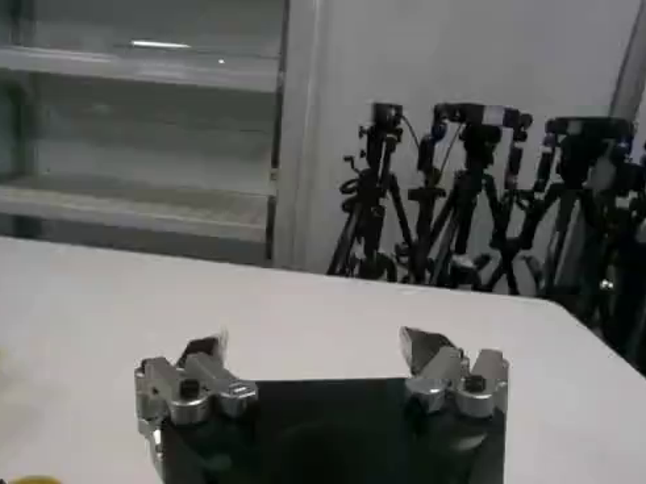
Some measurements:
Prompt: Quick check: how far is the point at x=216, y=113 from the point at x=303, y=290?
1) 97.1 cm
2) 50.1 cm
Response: 1)

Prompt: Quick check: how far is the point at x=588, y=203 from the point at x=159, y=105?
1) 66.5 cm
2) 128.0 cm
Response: 2)

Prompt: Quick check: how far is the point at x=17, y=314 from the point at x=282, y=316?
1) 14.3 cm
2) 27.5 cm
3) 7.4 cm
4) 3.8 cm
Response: 2)

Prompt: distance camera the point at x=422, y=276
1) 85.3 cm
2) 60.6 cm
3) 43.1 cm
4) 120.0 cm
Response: 4)

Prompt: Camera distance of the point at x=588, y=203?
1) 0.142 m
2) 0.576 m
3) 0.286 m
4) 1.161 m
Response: 4)

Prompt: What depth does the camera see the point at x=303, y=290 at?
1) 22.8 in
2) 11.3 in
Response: 1)

